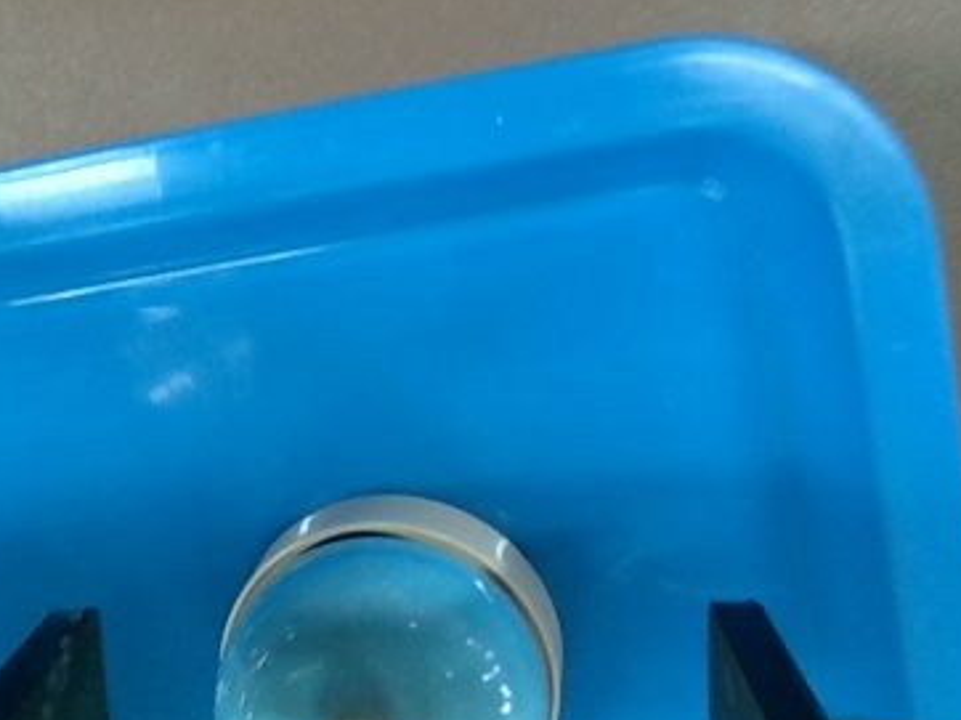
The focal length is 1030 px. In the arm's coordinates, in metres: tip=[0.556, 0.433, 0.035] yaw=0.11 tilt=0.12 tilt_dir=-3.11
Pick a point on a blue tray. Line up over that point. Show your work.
Blue tray: pixel (611, 304)
Going straight down, the gripper lands at: (415, 597)
Offset right in the image ≈ 0.033 m
Offset up in the image ≈ 0.046 m
Image right, in the arm's axes = (cos(yaw), sin(yaw)) = (cos(0.11), sin(0.11)) = (0.994, 0.110)
Image up, in the arm's axes = (-sin(yaw), cos(yaw)) = (-0.110, 0.994)
Move = offset right × image right + offset up × image up = 0.033 × (0.994, 0.110) + 0.046 × (-0.110, 0.994) = (0.028, 0.049) m
Goal = tip + move = (0.556, 0.433) + (0.028, 0.049) = (0.584, 0.482) m
Length of the move = √(0.028² + 0.049²) = 0.056 m
Lined up already (within 0.02 m)? 0.056 ≥ 0.02, so no
